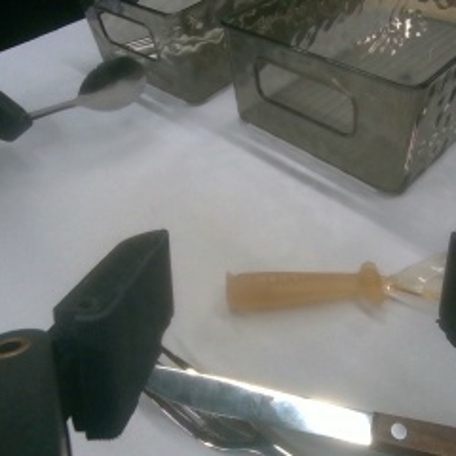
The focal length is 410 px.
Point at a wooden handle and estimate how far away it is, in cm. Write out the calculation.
Position in the image: (259, 289)
Edge pixels: (226, 291), (382, 282)
Size in pixels = √((382 - 226)² + (291 - 282)²) = 156 px
Real size ≈ 7.8 cm
Depth = focal length · real size / size in pixels = 410 · 7.8 / 156 = 20.5 cm
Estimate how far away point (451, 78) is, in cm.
22.6
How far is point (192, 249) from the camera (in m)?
0.25
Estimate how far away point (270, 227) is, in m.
0.25
